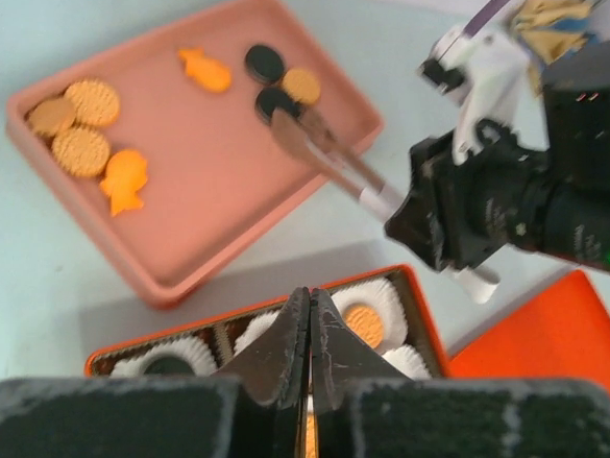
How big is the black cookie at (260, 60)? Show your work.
Actual size: about 4.8 cm
Edges: (249, 49), (279, 79)
Apparent size = sqrt((279 - 249)^2 + (79 - 49)^2) = 42 px
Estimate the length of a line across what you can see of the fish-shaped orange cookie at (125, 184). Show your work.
Actual size: about 5.4 cm
Edges: (117, 153), (133, 209)
Apparent size = sqrt((133 - 117)^2 + (209 - 153)^2) = 58 px
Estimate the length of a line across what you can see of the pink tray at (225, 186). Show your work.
Actual size: about 23.2 cm
Edges: (126, 42), (273, 223)
Apparent size = sqrt((273 - 126)^2 + (223 - 42)^2) = 233 px
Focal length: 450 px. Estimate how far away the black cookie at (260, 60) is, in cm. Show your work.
Distance from the camera = focal length * actual size / apparent size = 450 * 4.8 / 42 = 51.4 cm
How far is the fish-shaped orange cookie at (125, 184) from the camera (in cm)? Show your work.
Distance from the camera = focal length * actual size / apparent size = 450 * 5.4 / 58 = 41.9 cm
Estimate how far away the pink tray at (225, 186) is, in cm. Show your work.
Distance from the camera = focal length * actual size / apparent size = 450 * 23.2 / 233 = 44.8 cm
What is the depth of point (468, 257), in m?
0.32
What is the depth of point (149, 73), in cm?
46.5
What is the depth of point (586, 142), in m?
0.20
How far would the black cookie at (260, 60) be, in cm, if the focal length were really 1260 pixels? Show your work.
Distance from the camera = focal length * actual size / apparent size = 1260 * 4.8 / 42 = 144.0 cm
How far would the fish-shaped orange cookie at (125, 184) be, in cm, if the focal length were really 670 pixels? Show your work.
Distance from the camera = focal length * actual size / apparent size = 670 * 5.4 / 58 = 62.4 cm
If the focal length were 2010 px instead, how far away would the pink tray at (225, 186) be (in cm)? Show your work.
Distance from the camera = focal length * actual size / apparent size = 2010 * 23.2 / 233 = 200.1 cm
